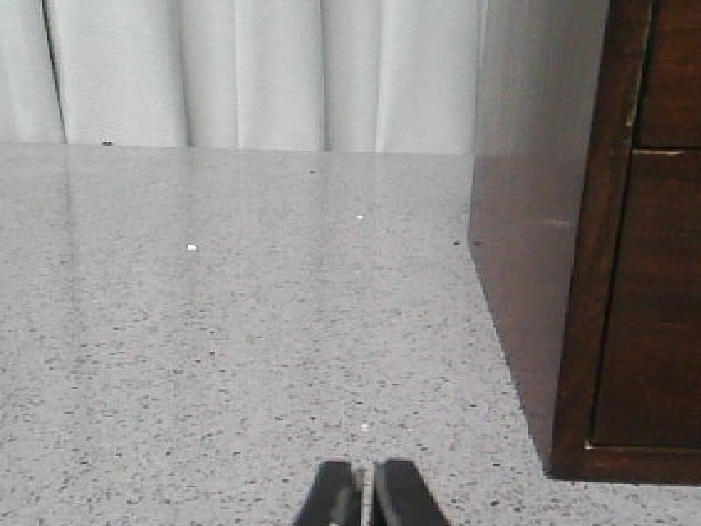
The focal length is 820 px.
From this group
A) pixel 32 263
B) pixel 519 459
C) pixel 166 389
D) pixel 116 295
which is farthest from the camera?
pixel 32 263

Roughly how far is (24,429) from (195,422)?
0.202 feet

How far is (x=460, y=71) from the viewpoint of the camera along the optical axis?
0.705 meters

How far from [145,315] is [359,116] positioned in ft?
1.234

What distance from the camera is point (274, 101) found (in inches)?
28.13

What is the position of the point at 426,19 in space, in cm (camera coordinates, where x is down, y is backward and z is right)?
(-20.1, -68.7, 6.3)

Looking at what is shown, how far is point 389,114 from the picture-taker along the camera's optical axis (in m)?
0.721

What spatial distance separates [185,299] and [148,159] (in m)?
0.299

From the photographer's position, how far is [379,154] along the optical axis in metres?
0.728

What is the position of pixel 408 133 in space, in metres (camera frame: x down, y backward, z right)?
(-0.114, -0.728, 0.051)

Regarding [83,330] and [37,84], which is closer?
[83,330]

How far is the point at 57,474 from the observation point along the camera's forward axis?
28.0 cm

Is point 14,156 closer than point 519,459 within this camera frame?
No

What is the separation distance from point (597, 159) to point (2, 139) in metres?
0.631

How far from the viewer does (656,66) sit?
0.232 metres

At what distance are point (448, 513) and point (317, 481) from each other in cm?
17.2

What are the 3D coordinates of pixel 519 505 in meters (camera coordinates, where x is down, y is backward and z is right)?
(0.079, -0.268, 0.055)

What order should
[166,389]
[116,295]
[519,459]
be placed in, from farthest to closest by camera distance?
1. [116,295]
2. [166,389]
3. [519,459]

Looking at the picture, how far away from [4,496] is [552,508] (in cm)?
17.7

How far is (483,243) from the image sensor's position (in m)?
0.446

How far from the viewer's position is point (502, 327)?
376 mm

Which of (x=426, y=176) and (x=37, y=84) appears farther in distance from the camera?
(x=37, y=84)

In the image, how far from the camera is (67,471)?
282 mm
